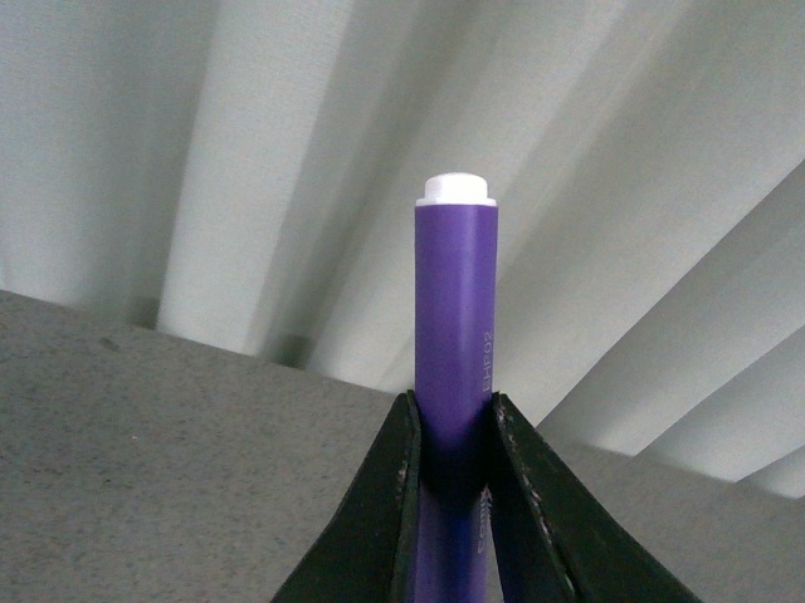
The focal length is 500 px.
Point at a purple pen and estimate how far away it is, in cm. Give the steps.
Location: (455, 303)
Opposite edges: (415, 388), (490, 388)
Span in pixels = 490 - 415 = 75 px
Real span ~ 1.4 cm
Distance = focal length * real span / span in pixels = 500 * 1.4 / 75 = 9.3 cm
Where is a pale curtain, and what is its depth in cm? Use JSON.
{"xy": [253, 151], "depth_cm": 31.6}
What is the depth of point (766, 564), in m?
0.527
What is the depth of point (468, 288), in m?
0.088
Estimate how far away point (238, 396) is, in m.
0.399
